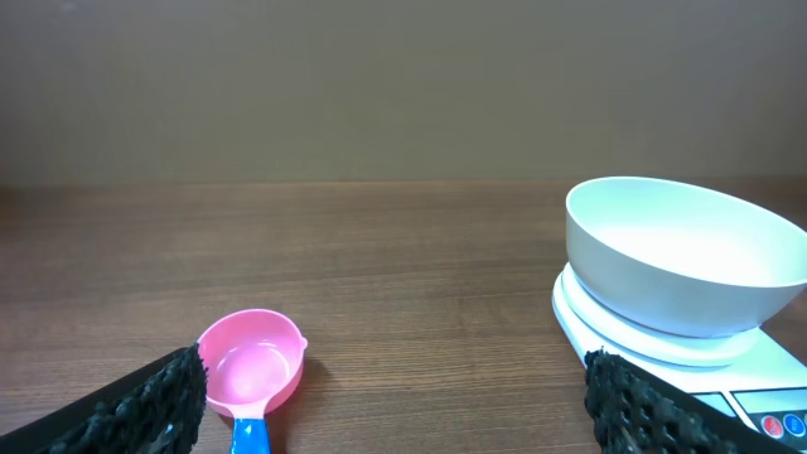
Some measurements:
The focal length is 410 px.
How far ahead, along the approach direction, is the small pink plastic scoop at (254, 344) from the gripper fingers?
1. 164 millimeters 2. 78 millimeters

1

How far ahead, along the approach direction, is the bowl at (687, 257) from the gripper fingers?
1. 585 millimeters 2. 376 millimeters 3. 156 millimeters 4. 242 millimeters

4

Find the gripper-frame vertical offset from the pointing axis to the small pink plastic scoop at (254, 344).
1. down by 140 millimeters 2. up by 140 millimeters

1

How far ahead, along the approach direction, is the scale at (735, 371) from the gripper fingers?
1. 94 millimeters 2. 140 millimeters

2

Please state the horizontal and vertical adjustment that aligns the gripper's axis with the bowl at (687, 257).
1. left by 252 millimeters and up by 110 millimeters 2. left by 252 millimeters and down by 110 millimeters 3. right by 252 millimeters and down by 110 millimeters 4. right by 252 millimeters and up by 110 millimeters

3

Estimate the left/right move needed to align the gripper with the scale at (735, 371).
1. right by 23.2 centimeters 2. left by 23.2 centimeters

1

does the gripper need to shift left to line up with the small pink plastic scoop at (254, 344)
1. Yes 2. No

1

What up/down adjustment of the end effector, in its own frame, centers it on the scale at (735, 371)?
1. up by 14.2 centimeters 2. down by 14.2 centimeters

2

